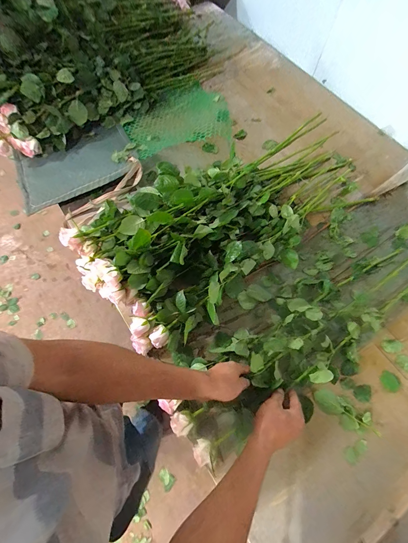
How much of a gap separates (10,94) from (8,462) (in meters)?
0.776

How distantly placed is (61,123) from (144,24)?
452mm

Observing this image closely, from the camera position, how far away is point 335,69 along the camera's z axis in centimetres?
100.7

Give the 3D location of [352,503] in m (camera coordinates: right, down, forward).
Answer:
(0.277, 0.431, 0.491)

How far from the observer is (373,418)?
1.786 ft

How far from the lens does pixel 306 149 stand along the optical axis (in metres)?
0.780

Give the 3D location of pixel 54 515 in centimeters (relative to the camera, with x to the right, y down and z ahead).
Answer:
(-12.9, 21.1, 22.8)

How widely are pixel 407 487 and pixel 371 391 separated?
0.167 meters

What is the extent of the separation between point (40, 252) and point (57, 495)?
4.645 feet

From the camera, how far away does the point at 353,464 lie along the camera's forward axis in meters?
0.516

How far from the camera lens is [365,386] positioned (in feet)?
1.859

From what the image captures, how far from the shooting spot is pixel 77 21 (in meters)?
0.714

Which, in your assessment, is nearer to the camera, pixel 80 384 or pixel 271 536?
pixel 80 384

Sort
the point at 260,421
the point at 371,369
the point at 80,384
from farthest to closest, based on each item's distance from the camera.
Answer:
the point at 371,369, the point at 260,421, the point at 80,384

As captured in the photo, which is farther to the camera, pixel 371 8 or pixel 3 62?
pixel 371 8

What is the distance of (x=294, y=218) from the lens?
660 millimetres

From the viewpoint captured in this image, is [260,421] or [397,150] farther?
[397,150]

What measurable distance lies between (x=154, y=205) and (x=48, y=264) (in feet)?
3.384

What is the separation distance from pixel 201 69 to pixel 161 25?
17.8cm

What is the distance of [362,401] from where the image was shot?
556 millimetres

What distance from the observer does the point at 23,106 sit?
2.134ft

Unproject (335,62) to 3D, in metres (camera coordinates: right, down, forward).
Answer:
(0.494, -0.788, 0.992)

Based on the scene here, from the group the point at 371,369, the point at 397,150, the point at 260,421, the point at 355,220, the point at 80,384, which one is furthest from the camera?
the point at 397,150
